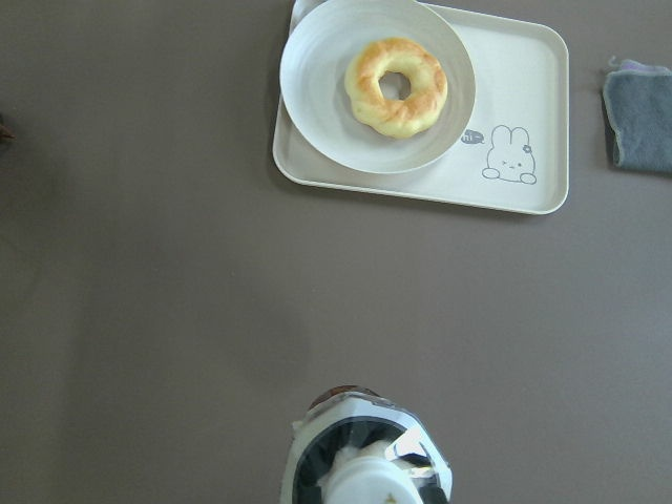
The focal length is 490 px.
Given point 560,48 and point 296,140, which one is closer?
point 296,140

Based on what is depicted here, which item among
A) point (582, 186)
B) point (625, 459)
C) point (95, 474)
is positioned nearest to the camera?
point (95, 474)

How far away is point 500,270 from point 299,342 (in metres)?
0.213

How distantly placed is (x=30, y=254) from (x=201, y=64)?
242 mm

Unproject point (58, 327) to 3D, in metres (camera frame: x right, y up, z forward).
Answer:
(-0.244, -0.063, 0.428)

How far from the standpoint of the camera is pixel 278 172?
480 millimetres

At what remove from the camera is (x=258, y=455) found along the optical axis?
42.9 cm

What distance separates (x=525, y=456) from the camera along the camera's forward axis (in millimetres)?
458

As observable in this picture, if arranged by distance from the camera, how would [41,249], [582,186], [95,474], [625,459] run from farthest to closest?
[582,186] → [625,459] → [41,249] → [95,474]

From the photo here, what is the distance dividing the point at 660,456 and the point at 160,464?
18.63 inches

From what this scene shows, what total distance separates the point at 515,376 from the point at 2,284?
1.568 ft

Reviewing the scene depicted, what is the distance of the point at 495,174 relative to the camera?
1.665 feet

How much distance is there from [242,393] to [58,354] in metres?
0.162

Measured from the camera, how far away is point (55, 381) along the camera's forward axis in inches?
16.52

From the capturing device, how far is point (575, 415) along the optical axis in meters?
0.472

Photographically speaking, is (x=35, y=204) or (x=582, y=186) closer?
(x=35, y=204)

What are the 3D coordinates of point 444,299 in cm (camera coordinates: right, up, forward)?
(10.6, -4.4, 47.7)

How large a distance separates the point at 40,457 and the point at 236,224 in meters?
0.258

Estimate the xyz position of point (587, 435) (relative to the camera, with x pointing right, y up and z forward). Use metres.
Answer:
(0.242, -0.174, 0.470)

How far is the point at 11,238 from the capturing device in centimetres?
43.7

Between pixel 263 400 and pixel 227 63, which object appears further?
pixel 227 63

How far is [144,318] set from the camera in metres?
0.439

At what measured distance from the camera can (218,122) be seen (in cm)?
48.2
